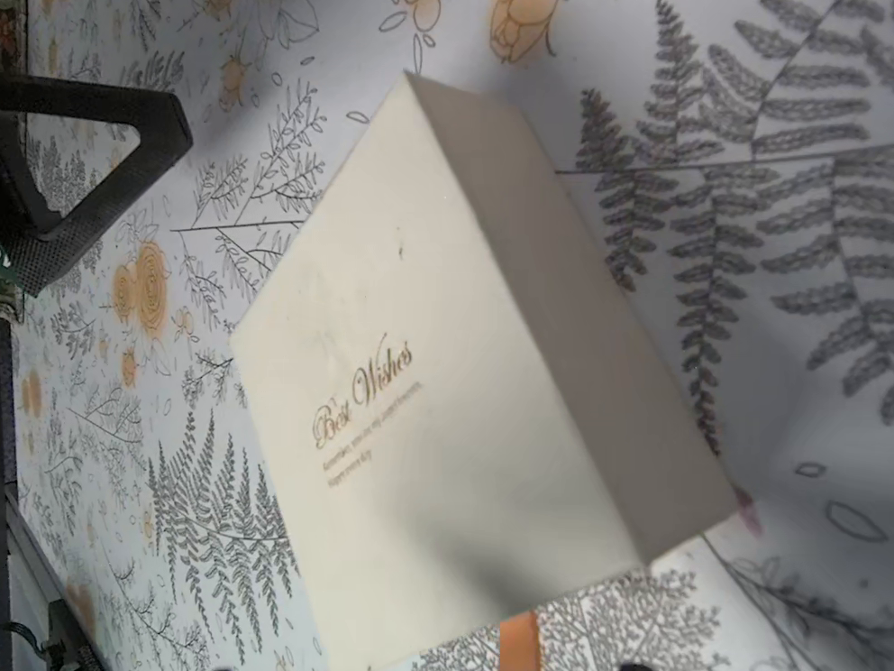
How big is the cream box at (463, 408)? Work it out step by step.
Real size ≈ 8.7 cm
Endpoints: (358, 142), (540, 604)
Size in the image = √((540 − 358)² + (604 − 142)²) = 497 px
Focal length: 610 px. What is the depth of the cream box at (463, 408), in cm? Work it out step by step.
Distance from the camera = focal length × real size / size in the image = 610 × 8.7 / 497 = 10.7 cm
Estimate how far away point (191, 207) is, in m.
0.262
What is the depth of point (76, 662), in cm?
42.4
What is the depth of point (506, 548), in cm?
10.1
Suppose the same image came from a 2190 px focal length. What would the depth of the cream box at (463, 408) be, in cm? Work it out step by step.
Distance from the camera = focal length × real size / size in the image = 2190 × 8.7 / 497 = 38.3 cm
